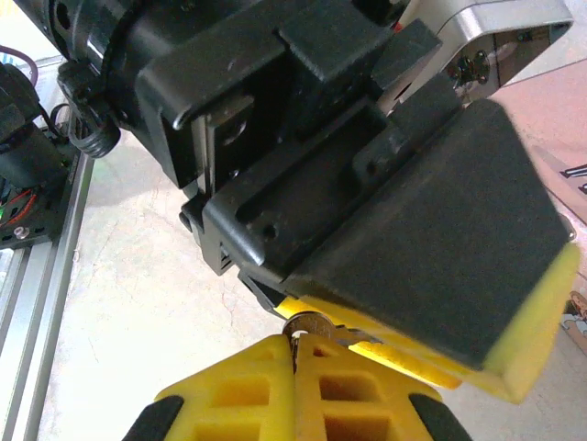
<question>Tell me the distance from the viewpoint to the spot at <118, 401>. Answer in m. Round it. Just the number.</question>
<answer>0.27</answer>
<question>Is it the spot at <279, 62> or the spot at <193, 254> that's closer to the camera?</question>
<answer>spot at <279, 62></answer>
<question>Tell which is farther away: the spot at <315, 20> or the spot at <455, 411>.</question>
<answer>spot at <455, 411></answer>
